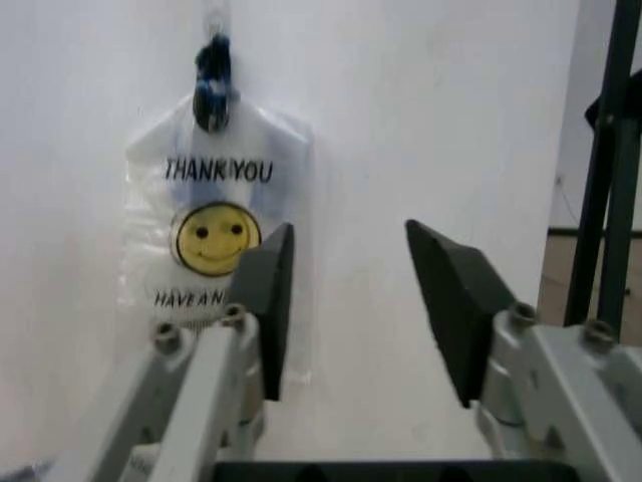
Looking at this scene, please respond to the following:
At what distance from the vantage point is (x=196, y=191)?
48.2 centimetres

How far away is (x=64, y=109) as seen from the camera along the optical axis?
0.496 m

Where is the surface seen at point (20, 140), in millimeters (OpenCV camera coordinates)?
(-466, -120, 506)

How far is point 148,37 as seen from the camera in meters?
0.472

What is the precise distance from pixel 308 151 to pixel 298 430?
362 mm

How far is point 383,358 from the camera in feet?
1.783

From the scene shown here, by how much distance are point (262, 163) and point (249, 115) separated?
5.4 centimetres

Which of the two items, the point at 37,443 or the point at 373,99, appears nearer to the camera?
the point at 373,99

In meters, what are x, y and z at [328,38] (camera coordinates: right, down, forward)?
(0.016, -0.218, 0.463)

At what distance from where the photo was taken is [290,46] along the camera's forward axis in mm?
467

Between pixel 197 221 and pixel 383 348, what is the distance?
1.094ft

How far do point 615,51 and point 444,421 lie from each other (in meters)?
0.794

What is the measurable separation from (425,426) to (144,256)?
0.508 m

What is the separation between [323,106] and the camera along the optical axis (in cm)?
47.9

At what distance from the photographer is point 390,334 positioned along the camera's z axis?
0.536 m

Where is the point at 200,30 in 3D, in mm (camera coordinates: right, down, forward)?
(-170, -230, 468)

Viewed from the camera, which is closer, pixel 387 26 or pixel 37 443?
pixel 387 26

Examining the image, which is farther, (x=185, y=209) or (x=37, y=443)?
(x=37, y=443)

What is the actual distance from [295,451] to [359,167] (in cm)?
38.7

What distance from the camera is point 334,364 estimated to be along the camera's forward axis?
0.549 m

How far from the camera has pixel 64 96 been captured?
1.614ft
